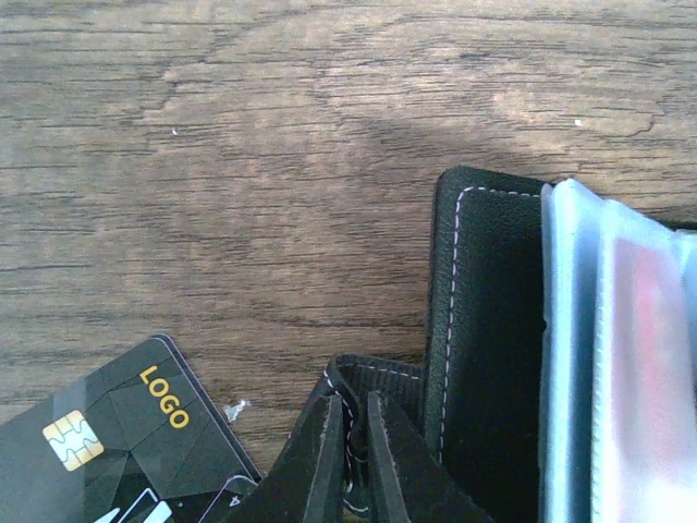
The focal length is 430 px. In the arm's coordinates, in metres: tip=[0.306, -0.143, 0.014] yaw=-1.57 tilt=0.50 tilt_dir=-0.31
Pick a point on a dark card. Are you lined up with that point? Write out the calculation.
Dark card: at (132, 446)
Where the gripper would land: (355, 420)
Error right in the image ~ -0.049 m
Error up in the image ~ -0.005 m
Image right, in the arm's axes = (cos(yaw), sin(yaw)) = (cos(-1.57), sin(-1.57)) = (0.001, -1.000)
Image up, in the arm's axes = (-sin(yaw), cos(yaw)) = (1.000, 0.001)
Move = error right * image right + error up * image up = -0.049 * (0.001, -1.000) + (-0.005) * (1.000, 0.001) = (-0.005, 0.049) m
Target = tip + move = (0.306, -0.143) + (-0.005, 0.049) = (0.301, -0.094) m
Distance to move = sqrt((-0.005)**2 + 0.049**2) = 0.049 m
Lined up (within 0.02 m)? 0.049 >= 0.02, so no
